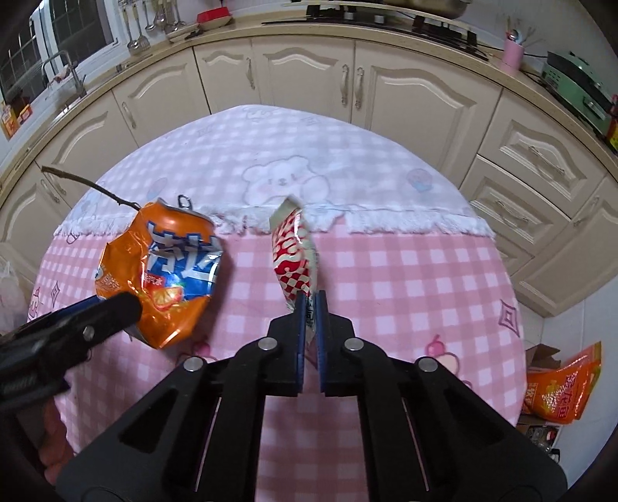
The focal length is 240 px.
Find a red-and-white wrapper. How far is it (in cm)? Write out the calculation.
Pixel: (294, 251)
Opposite edges: (274, 264), (317, 260)
Span in pixels = sqrt((317 - 274)^2 + (264 - 260)^2) = 43 px
Physical span ≈ 2.4 cm
Distance = focal length * physical span / span in pixels = 240 * 2.4 / 43 = 13.4 cm
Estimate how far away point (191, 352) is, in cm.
13.3
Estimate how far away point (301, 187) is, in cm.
20.6
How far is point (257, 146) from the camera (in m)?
0.246
